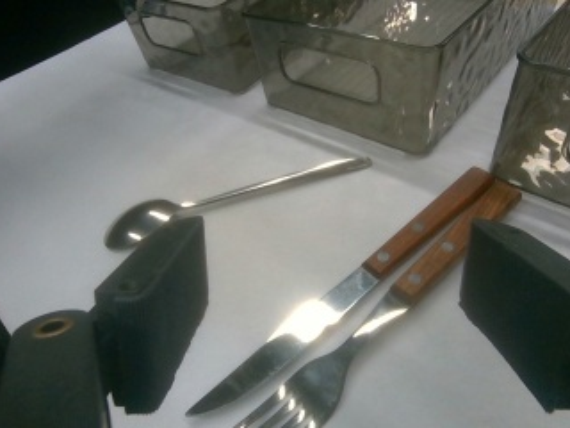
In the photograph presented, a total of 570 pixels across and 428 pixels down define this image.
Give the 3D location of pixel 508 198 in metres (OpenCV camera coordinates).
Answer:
(0.123, -0.008, 0.209)

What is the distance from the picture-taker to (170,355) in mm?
76

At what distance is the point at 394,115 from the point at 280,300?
13.6 centimetres

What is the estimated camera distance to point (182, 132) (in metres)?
0.328

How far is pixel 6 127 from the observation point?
390 millimetres

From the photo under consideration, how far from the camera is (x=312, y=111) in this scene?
0.972 ft

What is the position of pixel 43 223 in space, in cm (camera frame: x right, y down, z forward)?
(-17.2, 0.7, 28.1)

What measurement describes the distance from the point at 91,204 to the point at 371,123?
8.21 inches

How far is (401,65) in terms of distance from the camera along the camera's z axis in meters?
0.215

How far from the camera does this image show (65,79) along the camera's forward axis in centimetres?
44.4

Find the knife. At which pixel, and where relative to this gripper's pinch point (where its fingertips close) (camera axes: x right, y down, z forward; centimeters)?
(419, 229), offset (5.9, 0.2, 9.3)

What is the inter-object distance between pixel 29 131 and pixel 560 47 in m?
0.437

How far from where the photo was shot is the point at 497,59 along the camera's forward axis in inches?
11.12

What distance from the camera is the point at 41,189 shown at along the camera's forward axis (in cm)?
30.9

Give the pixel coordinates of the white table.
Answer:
(264, 254)

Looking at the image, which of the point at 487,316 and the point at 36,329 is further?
the point at 487,316

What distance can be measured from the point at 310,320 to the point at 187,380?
6.5cm

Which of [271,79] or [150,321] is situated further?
[271,79]

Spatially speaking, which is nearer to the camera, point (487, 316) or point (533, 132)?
point (487, 316)
